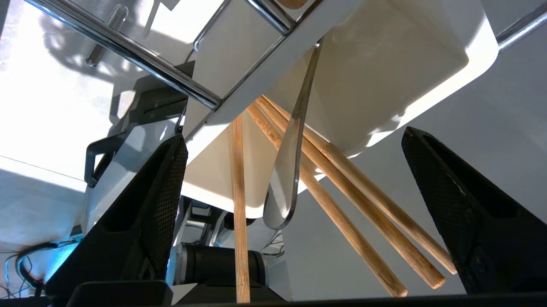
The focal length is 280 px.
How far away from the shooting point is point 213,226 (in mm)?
810

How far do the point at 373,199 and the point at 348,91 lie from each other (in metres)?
0.067

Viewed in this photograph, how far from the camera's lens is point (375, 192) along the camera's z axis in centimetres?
13.3

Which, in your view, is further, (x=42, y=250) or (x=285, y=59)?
(x=42, y=250)

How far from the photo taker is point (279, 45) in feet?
0.342

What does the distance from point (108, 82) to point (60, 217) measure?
29.62 inches

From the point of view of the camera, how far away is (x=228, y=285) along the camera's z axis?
0.488 metres

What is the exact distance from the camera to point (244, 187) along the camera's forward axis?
0.179m

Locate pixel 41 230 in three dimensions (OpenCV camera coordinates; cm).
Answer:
(-99.9, 30.7, 119.9)

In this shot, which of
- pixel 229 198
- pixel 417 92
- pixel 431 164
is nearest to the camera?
pixel 431 164

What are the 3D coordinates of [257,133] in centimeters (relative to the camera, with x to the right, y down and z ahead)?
(-1.0, -1.8, 19.4)

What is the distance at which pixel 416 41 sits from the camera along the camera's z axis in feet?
0.459

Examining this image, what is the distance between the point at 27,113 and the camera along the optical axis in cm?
77.1

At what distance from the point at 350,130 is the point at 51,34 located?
770 mm

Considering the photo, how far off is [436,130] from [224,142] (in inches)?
5.39

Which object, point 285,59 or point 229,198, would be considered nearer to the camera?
point 285,59

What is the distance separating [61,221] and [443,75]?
145.8 centimetres

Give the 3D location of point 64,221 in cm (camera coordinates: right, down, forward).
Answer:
(-87.5, 26.1, 116.9)

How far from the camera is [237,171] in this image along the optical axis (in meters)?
0.178

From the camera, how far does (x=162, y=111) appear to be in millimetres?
551

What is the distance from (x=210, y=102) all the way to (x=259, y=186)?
0.269 ft

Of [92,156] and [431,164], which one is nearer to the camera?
[431,164]

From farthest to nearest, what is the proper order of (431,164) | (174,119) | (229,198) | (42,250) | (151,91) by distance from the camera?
1. (42,250)
2. (151,91)
3. (174,119)
4. (229,198)
5. (431,164)
